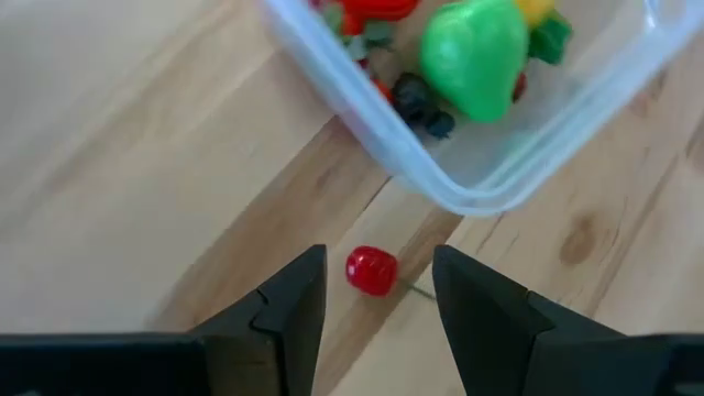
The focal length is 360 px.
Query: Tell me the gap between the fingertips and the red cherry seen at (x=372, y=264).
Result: 5.3 centimeters
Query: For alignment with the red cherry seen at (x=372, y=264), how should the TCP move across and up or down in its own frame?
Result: left by 0.2 centimeters, down by 2.6 centimeters
